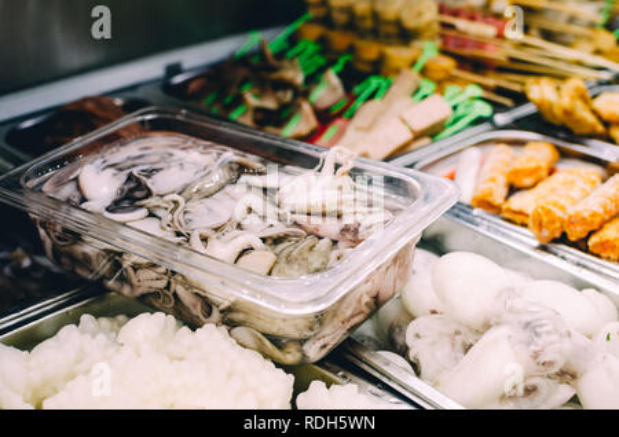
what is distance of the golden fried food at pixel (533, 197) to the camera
0.608 meters
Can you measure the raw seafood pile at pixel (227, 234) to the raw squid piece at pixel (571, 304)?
0.211 meters
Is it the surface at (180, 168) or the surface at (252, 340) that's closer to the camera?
the surface at (252, 340)
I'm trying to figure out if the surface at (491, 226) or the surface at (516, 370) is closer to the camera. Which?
the surface at (516, 370)
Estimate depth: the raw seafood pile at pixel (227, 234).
0.476 meters
